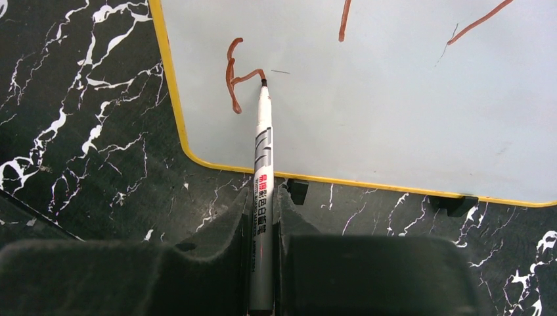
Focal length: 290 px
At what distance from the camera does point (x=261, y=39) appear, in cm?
Approx. 15.5 cm
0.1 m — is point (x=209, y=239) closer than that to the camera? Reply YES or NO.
YES
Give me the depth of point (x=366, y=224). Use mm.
Approx. 284 mm
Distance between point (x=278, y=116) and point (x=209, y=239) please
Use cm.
Approx. 13.0 cm
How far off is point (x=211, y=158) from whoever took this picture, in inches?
Approx. 9.5 in
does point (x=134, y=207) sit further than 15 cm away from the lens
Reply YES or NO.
YES
